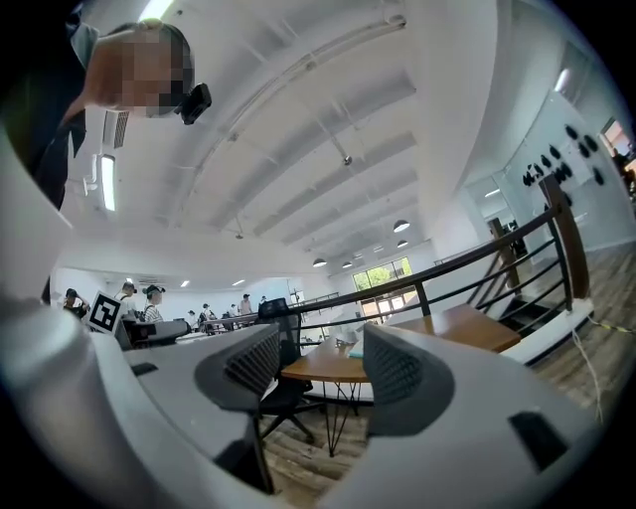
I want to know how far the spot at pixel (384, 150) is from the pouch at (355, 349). 13 ft
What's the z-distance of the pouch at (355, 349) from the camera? 2 ft
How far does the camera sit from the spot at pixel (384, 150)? 10 ft
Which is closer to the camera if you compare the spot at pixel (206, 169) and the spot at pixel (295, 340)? the spot at pixel (295, 340)
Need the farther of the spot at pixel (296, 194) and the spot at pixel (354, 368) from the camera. the spot at pixel (296, 194)
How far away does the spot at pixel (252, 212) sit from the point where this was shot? 13 ft
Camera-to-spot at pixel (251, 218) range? 14 ft
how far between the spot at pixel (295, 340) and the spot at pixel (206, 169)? 9 ft
